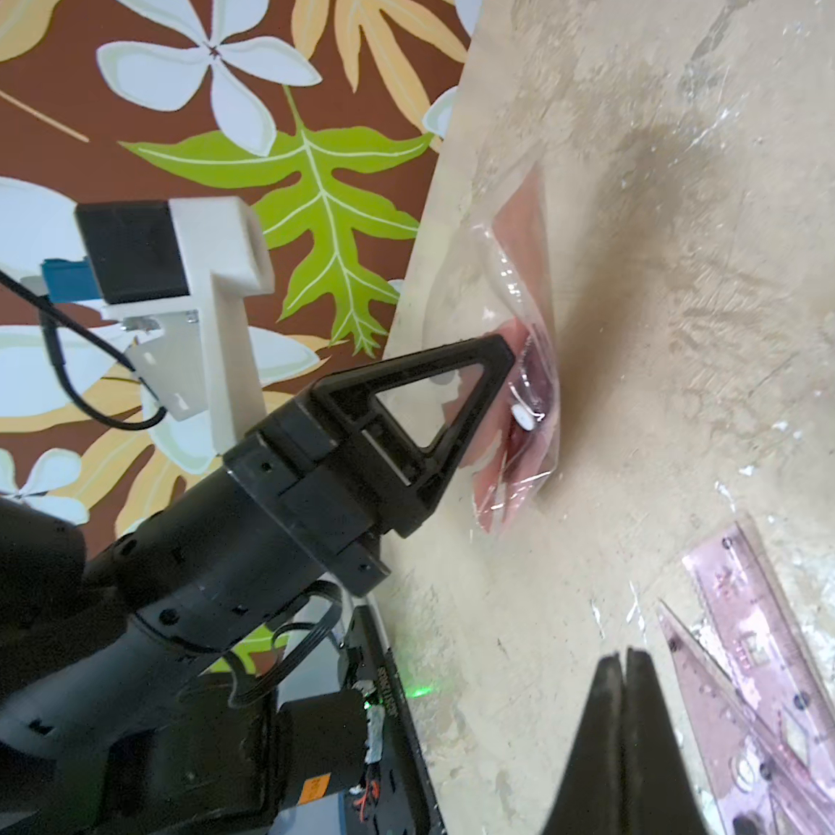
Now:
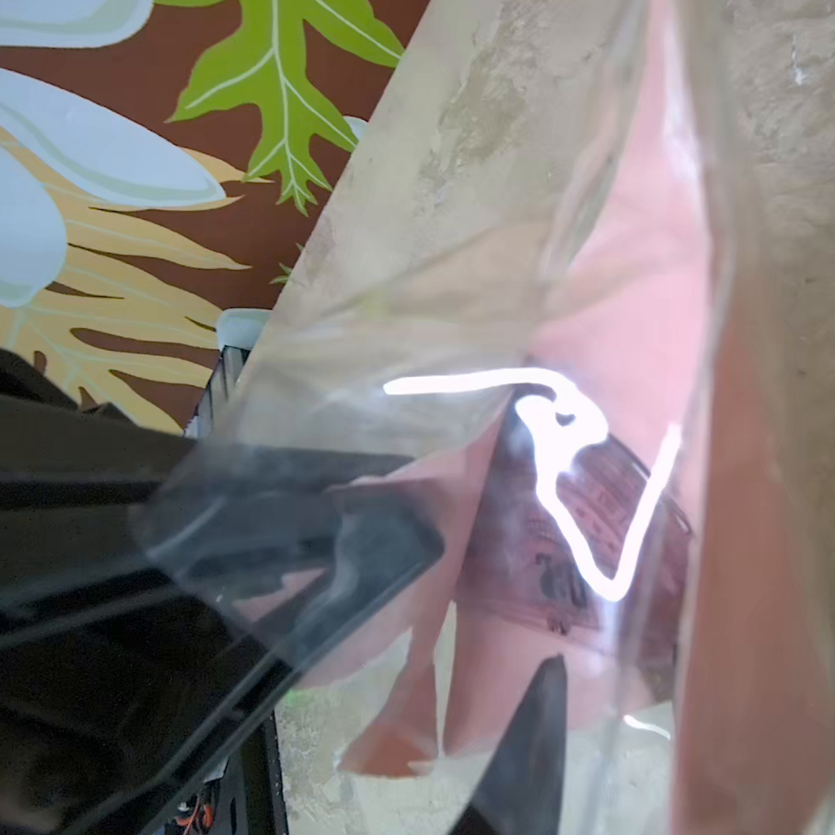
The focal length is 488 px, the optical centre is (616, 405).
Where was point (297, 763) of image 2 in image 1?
[428, 729]
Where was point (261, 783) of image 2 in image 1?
[407, 751]
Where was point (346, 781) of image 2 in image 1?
[460, 719]
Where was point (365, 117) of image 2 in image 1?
[402, 277]
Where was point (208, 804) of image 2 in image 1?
[375, 780]
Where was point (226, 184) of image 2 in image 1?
[319, 351]
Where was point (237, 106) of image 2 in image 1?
[319, 297]
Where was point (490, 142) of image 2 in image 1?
[478, 269]
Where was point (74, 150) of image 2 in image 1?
hidden
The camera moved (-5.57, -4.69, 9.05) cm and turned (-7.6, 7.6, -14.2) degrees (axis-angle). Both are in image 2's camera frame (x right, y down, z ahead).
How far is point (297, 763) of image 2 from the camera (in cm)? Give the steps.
In image 1: (428, 729)
Lens distortion: small, but non-square pixels can throw off triangulation
Depth ~ 24.2 cm
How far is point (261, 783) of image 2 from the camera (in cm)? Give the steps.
In image 1: (407, 751)
Lens distortion: small, but non-square pixels can throw off triangulation
Depth ~ 25.2 cm
